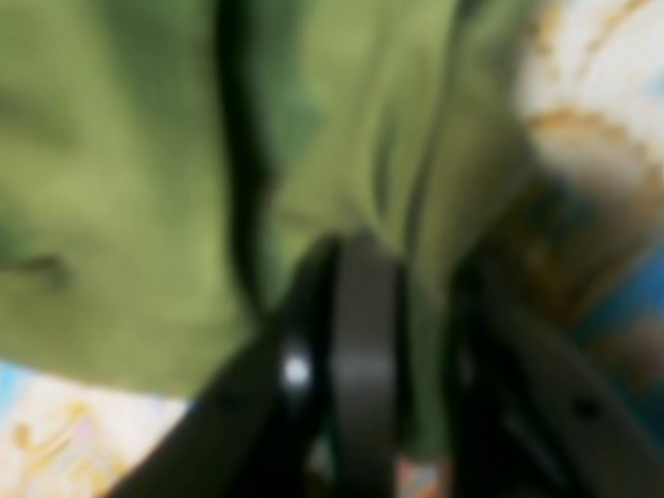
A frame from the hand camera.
> how about the point at [273, 205], is it farther than 60 mm from the camera
Return a boolean.
true
> Tell which is farther away: the point at [15, 424] or the point at [147, 483].
the point at [15, 424]
> I'd like the distance from the camera to the point at [535, 135]. Measure in millimeters.
around 121 mm
